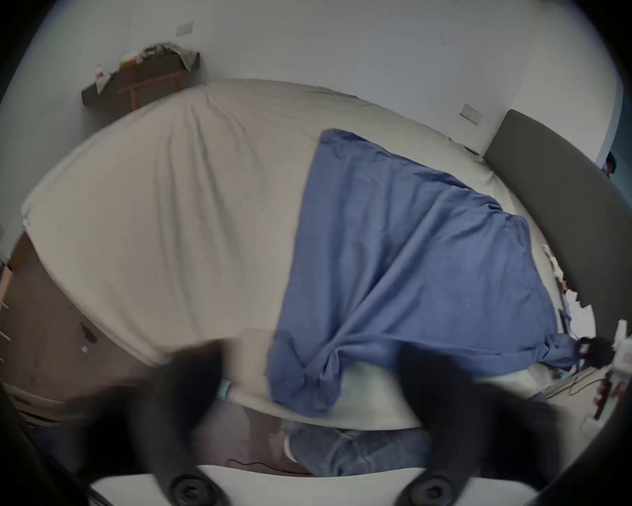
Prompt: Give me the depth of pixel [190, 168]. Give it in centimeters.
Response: 27

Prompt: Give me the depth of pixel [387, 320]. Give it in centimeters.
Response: 19

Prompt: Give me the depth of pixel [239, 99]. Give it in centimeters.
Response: 59

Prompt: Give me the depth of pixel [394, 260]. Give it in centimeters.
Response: 23

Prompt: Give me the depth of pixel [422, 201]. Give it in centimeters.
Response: 33

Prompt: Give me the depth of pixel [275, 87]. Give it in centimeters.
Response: 84

